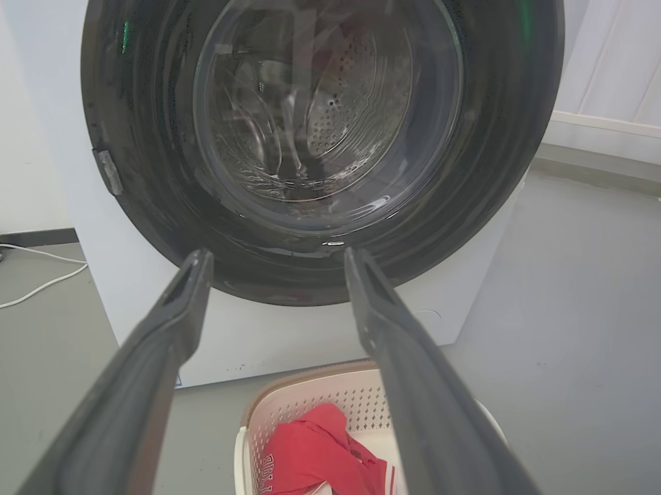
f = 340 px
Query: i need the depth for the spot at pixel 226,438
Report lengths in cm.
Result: 54.0
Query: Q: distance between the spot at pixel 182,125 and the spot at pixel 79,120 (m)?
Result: 0.100
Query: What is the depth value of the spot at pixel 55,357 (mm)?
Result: 629
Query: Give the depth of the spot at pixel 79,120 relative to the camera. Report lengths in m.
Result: 0.302
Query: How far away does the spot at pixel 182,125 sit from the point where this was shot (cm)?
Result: 33.6
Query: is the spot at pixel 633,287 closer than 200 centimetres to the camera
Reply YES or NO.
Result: YES
